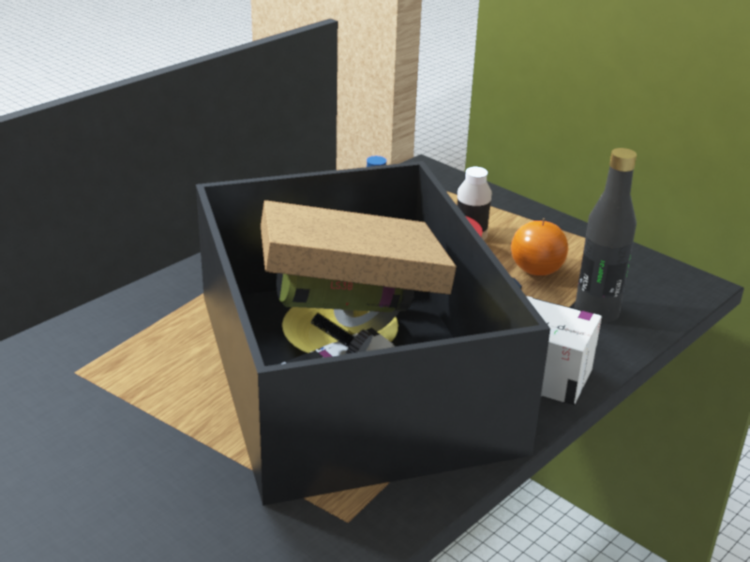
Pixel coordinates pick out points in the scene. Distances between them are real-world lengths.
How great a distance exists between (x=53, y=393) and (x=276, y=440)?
333 millimetres

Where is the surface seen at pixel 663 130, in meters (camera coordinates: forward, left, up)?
(1.604, -0.448, 0.234)

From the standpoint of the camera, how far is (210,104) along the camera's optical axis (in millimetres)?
1675

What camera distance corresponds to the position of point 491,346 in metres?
1.031

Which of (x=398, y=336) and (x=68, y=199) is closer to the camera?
(x=398, y=336)

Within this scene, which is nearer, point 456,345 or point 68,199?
point 456,345

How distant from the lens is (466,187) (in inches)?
58.78

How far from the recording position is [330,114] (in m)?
1.899

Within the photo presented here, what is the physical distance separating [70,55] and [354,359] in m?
3.492

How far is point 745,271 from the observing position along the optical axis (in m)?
1.597

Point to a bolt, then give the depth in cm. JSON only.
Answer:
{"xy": [342, 334], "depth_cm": 113.0}

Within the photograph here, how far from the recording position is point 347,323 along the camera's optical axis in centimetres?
128.4

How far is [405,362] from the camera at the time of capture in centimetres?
101.0

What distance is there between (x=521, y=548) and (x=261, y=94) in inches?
38.36

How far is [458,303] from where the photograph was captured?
127.5cm

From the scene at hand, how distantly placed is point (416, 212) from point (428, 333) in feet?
0.582

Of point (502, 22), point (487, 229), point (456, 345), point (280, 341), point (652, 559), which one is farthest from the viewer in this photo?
point (652, 559)

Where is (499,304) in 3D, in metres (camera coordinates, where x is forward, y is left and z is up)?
(1.146, -0.138, -0.027)
